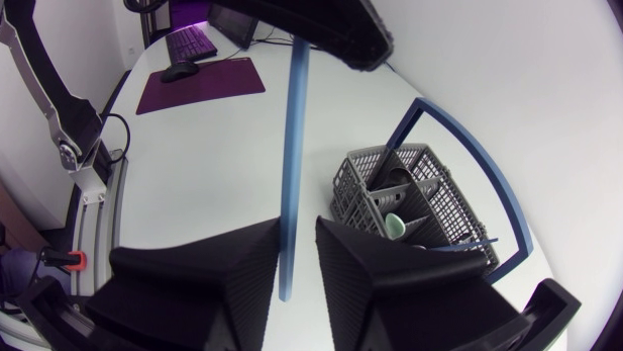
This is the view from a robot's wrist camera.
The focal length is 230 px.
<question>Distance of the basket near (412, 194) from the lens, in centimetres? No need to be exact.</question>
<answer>27</answer>
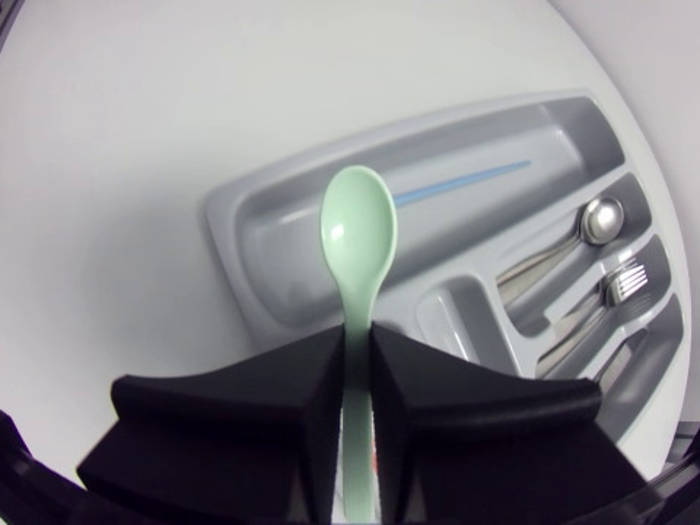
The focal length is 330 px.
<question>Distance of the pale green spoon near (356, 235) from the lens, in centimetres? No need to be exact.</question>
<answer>10</answer>
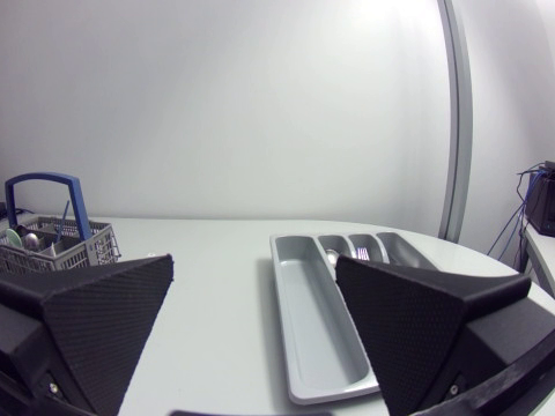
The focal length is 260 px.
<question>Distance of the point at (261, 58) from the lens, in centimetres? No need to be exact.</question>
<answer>70</answer>
